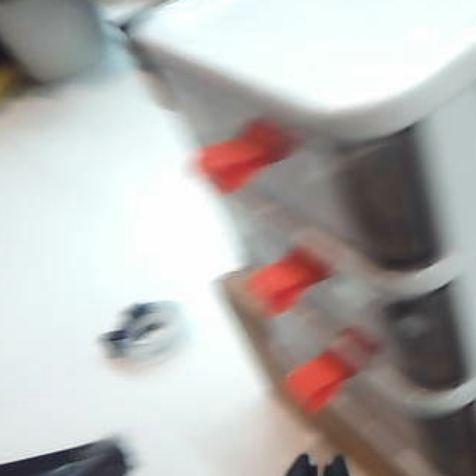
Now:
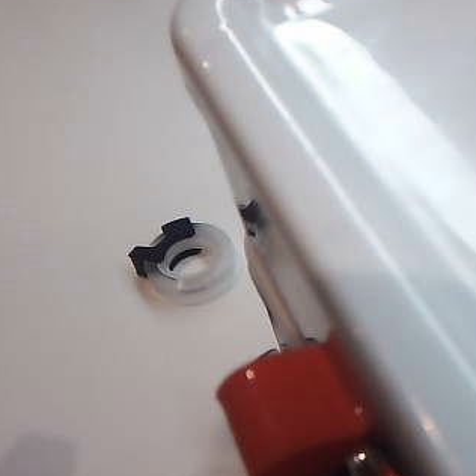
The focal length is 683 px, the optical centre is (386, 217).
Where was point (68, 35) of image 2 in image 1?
[1, 213]
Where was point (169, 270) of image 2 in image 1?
[140, 341]
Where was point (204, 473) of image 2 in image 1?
[204, 463]
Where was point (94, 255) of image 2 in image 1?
[71, 355]
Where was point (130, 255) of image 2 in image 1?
[101, 340]
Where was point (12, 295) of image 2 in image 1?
[10, 404]
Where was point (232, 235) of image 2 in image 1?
[181, 305]
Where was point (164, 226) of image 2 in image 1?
[124, 313]
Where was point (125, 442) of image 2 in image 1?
[135, 466]
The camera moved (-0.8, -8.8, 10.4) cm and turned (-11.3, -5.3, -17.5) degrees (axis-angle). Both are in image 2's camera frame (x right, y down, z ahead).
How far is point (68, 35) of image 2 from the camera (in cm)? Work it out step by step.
Match in image 1: (1, 213)
Lens distortion: small
Without the rotation = (1, 213) rotated by (11.3, 5.3, 17.5) degrees = (106, -25)
Parallax in y = -25 - 35 = -60 px
Pixels from centre = -25 - 217 = -242 px
Depth = (focal length * move down - pixels from centre * move ahead) / parallax = (683 * (-8.8) - (-242) * 10.4) / (-60) = (-6010.4 - (-2516.8)) / (-60) = -3493.6 / (-60) = 58.2 cm
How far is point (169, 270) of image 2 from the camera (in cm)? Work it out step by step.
Match in image 1: (140, 341)
Lens distortion: small
Without the rotation = (140, 341) rotated by (11.3, 5.3, 17.5) degrees = (205, 138)
Parallax in y = 138 - 270 = -132 px
Pixels from centre = 138 - 217 = -79 px
Depth = (focal length * move down - pixels from centre * move ahead) / parallax = (683 * (-8.8) - (-79) * 10.4) / (-132) = (-6010.4 - (-821.6)) / (-132) = -5188.8 / (-132) = 39.3 cm
